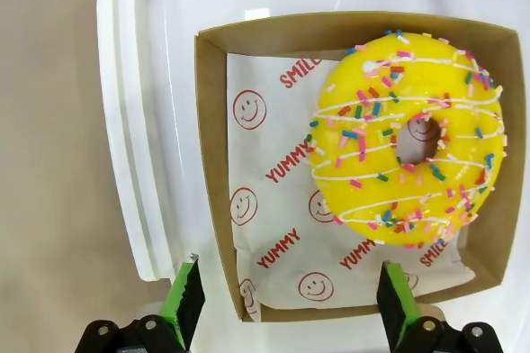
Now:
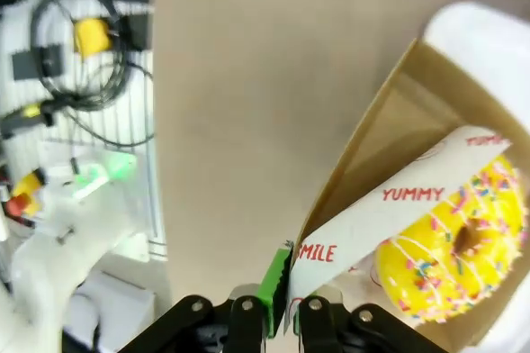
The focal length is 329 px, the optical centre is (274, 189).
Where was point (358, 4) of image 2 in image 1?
[41, 8]
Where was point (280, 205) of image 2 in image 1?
[55, 311]
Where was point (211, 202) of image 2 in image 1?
[3, 310]
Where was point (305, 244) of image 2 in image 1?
moved
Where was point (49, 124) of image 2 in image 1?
out of view
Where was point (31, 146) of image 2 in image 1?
out of view
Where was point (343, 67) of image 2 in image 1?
[40, 103]
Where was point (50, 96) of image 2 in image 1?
out of view
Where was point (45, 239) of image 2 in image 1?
out of view
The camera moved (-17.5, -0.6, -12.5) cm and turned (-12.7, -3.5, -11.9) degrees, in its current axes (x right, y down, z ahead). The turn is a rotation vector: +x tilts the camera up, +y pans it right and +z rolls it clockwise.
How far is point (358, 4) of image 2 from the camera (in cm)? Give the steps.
Match in image 1: (41, 8)
Lens distortion: too large to triangulate
Estimated depth ≈ 24.2 cm
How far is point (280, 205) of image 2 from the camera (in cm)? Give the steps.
Match in image 1: (55, 311)
Lens distortion: too large to triangulate
Estimated depth ≈ 35.1 cm
